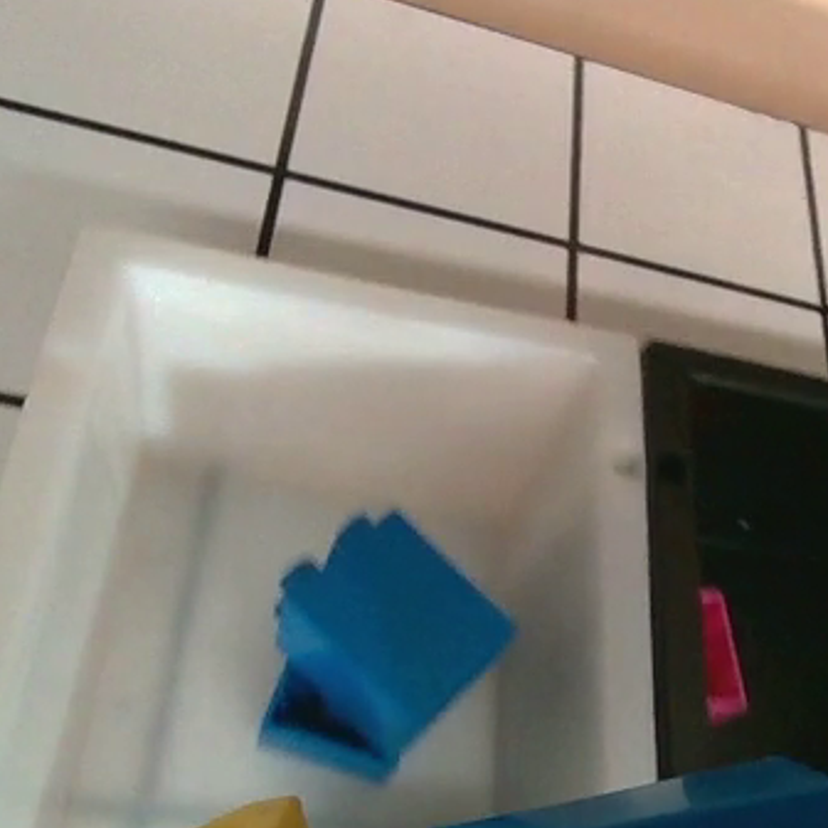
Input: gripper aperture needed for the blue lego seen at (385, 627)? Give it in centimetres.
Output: 4.2 centimeters
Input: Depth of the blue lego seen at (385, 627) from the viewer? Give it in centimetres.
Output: 19.9 centimeters
